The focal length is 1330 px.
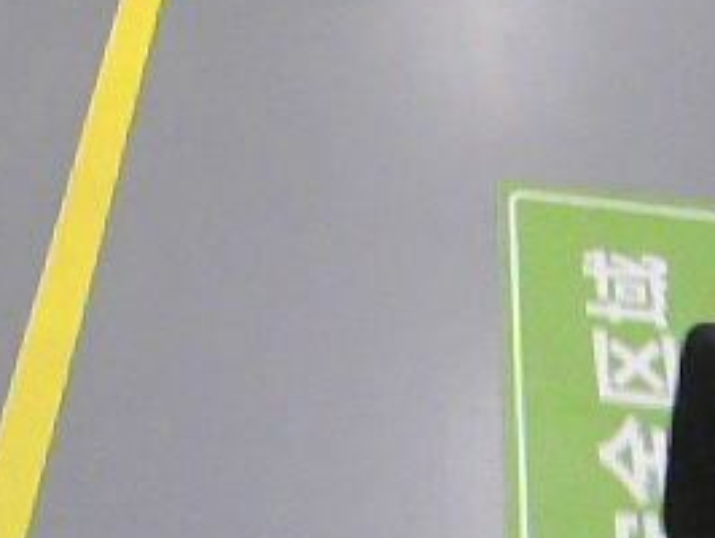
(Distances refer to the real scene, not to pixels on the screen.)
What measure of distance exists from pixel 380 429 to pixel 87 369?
29.8 centimetres

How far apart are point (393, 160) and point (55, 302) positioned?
43.2 cm

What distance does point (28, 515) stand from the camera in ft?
4.093

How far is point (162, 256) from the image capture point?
1448mm

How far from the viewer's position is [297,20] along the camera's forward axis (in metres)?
1.708

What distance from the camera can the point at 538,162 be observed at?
5.239ft

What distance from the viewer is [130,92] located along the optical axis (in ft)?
5.243

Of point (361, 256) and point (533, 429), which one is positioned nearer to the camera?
point (533, 429)

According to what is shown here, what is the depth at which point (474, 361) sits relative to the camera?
1.407m

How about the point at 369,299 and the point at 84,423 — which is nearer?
the point at 84,423

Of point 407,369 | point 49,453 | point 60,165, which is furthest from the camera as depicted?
point 60,165

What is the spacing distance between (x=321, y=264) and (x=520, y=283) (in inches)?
8.58

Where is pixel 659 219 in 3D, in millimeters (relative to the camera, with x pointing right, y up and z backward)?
(347, 59, -1560)

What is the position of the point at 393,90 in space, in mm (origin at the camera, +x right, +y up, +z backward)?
(46, 222, -1645)

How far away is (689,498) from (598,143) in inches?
60.93

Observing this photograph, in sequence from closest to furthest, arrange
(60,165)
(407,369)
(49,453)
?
(49,453)
(407,369)
(60,165)

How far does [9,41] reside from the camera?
1.628 meters

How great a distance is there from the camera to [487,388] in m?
1.389

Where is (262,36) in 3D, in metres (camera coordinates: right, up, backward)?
(-0.122, 0.298, -1.682)

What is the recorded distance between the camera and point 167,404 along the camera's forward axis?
133.5 cm

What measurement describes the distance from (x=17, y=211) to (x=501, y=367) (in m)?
0.552

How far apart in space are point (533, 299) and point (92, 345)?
1.548 ft

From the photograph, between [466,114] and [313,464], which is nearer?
[313,464]
